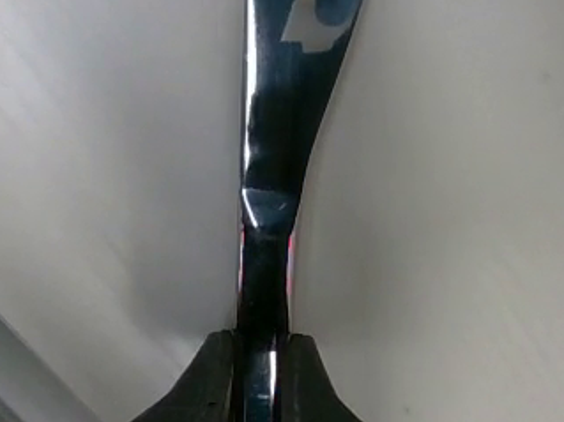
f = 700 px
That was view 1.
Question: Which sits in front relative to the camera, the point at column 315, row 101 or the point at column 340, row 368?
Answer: point at column 315, row 101

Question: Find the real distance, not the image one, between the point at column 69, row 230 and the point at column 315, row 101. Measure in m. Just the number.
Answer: 0.056

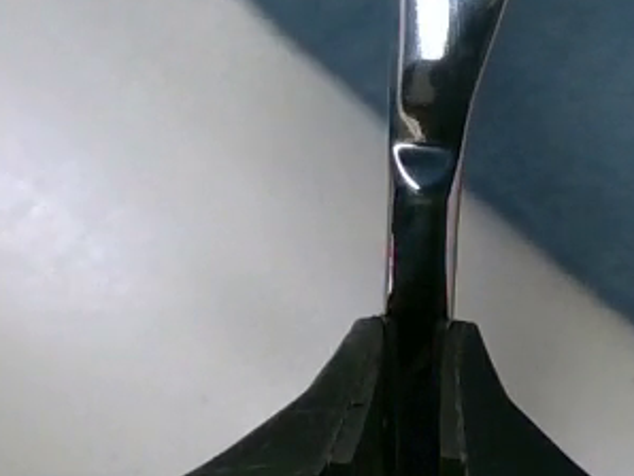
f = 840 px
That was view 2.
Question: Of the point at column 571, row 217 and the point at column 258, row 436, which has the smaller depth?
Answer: point at column 258, row 436

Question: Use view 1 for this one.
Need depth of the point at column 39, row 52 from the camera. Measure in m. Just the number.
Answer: 0.128

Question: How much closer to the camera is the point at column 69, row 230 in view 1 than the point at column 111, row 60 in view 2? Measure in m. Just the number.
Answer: 0.064

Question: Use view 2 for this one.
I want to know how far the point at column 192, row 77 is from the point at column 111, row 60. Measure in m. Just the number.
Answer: 0.019

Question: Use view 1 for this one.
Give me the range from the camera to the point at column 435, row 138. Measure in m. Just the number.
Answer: 0.137

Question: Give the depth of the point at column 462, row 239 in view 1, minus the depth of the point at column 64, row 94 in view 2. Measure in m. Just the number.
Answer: -0.062

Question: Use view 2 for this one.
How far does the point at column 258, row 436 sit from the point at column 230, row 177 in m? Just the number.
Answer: 0.121

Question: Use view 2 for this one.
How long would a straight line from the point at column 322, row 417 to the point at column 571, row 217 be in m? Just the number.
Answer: 0.122

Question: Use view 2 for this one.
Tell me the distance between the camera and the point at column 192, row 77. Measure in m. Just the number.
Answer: 0.204

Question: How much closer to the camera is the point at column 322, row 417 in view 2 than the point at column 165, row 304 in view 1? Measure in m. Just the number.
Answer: 0.048

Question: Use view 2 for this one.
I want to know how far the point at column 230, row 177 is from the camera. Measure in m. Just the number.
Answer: 0.209

